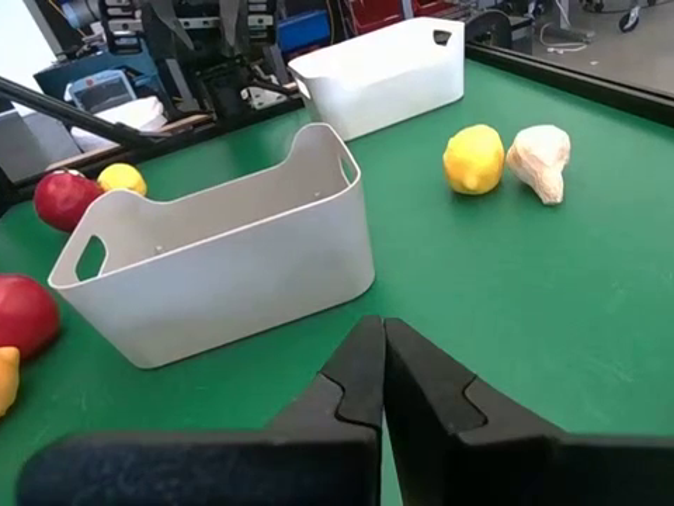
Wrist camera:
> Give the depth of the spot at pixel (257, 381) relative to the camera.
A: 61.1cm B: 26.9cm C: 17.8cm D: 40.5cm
B
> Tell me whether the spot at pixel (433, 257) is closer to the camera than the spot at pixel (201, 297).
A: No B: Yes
A
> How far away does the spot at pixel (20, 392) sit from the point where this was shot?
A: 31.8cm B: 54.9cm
A
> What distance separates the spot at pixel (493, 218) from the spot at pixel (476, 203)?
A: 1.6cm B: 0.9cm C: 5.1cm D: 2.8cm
D
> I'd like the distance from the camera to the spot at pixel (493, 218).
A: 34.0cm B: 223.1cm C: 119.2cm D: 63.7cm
A
